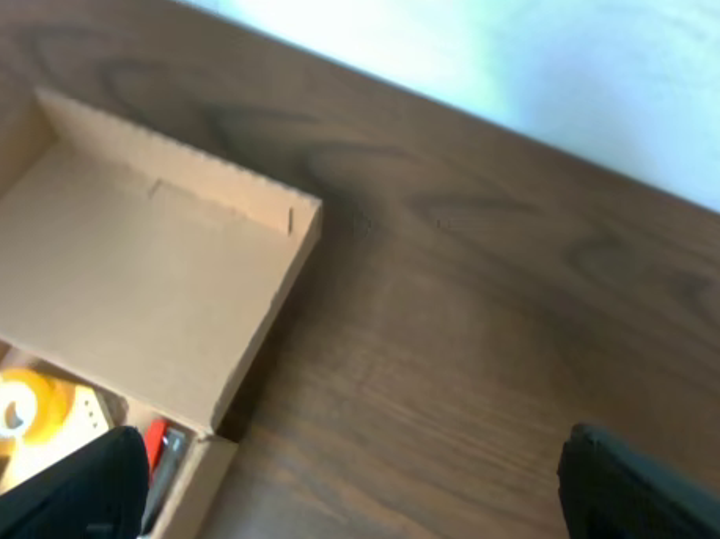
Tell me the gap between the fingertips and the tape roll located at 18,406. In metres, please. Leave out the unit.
0.324
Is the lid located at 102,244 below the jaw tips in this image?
no
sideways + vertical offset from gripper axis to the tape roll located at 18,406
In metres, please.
left: 0.217, then down: 0.142
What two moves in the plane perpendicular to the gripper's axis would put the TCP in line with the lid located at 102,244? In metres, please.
left: 0.150, then down: 0.038
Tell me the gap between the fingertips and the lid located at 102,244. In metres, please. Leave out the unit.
0.267
